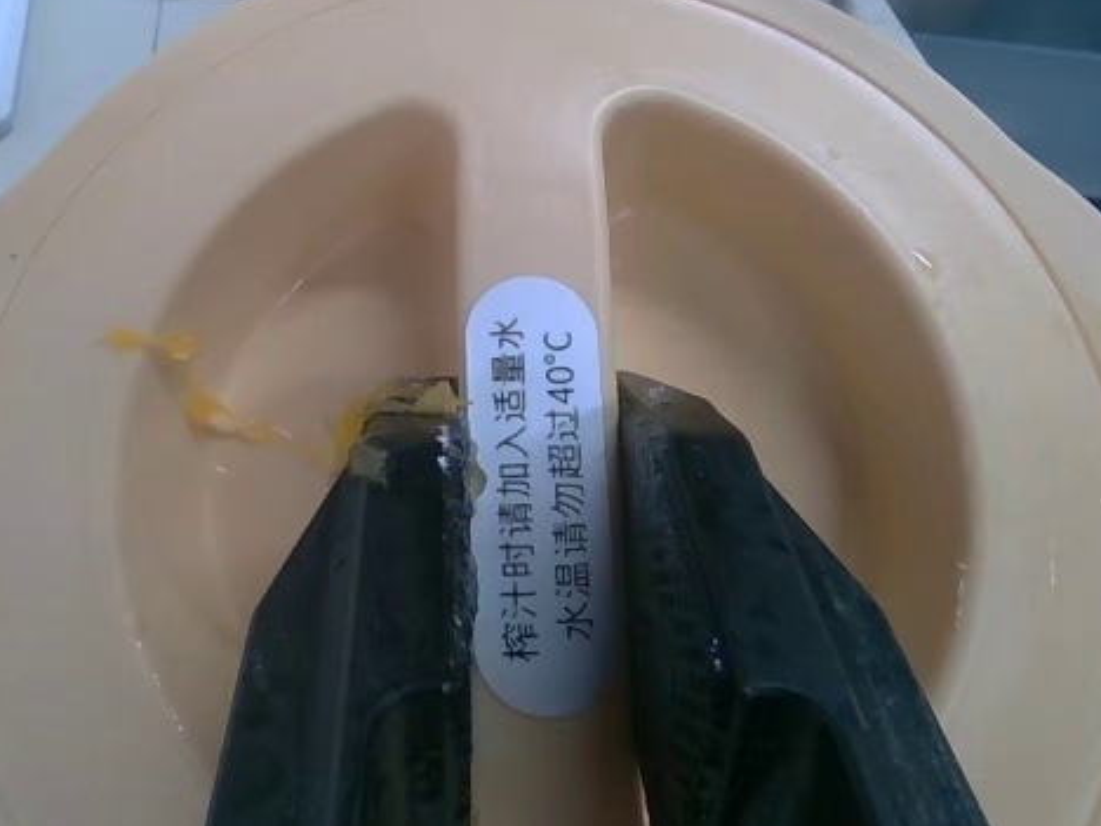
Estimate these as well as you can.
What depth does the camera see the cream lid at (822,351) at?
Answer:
11.1 centimetres or so.
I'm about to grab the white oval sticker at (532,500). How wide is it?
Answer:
Maybe 1.2 centimetres.
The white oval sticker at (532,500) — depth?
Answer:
Depth: 8.6 centimetres.
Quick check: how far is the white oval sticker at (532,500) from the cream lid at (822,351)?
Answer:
That's roughly 4.7 centimetres.
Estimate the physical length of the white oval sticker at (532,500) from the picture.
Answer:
around 4.2 centimetres
